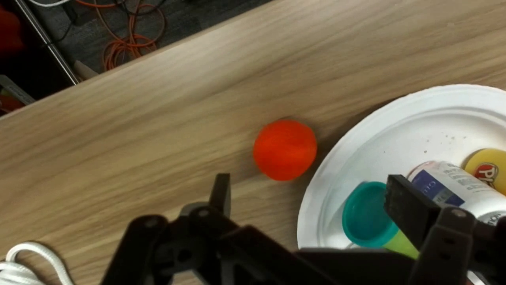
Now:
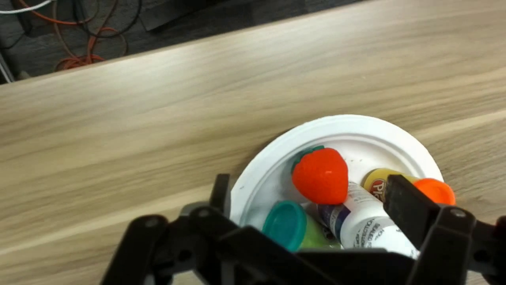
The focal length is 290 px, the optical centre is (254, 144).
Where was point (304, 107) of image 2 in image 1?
[378, 72]
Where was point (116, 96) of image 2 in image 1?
[170, 87]
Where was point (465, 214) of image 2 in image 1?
on the gripper
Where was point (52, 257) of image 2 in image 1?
hidden
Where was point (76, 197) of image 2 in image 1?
[147, 192]
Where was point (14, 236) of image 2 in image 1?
[98, 231]
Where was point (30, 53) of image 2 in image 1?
[80, 42]
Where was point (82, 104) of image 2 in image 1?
[138, 100]
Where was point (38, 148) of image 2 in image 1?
[105, 148]
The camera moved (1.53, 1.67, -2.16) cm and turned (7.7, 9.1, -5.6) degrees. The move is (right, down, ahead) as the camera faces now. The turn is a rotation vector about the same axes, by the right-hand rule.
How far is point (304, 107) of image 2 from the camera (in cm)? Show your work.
Same point in image 1: (378, 72)
Lens distortion: small
With the camera's turn undone = (378, 72) rotated by (-7.7, -9.1, 5.6) degrees = (329, 124)
Shift in x = 329 - 304 = 25 px
Pixels from centre = 329 - 254 = 75 px
Depth = (focal length × move right - pixels from centre × move ahead) / shift = (290 × 1.53 - 75 × (-2.16)) / 25 = (443.7 - (-162)) / 25 = 605.7 / 25 = 24.2 cm
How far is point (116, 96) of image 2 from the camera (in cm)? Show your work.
Same point in image 1: (170, 87)
Lens distortion: small
With the camera's turn undone = (170, 87) rotated by (-7.7, -9.1, 5.6) degrees = (124, 114)
Shift in y = 114 - 96 = 18 px
Pixels from centre = 114 - 144 = -30 px
Depth = (focal length × move down - pixels from centre × move ahead) / shift = (290 × 1.67 - (-30) × (-2.16)) / 18 = (484.3 - 64.8) / 18 = 419.5 / 18 = 23.3 cm
